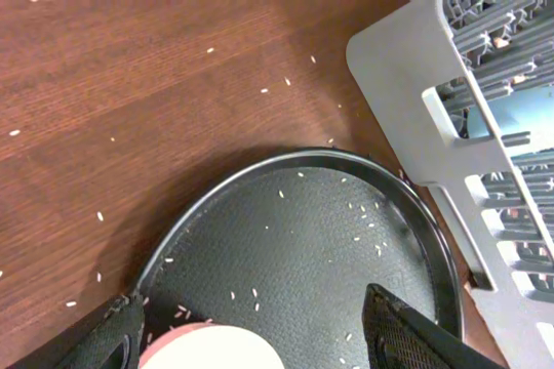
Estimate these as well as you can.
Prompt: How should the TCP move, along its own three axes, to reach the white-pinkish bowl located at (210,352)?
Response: left: 29 millimetres, down: 127 millimetres, forward: 80 millimetres

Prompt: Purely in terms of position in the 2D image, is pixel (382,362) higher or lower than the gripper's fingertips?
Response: lower

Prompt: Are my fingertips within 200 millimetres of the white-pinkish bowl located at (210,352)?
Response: yes

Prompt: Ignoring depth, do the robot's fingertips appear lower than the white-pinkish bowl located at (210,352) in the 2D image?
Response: no

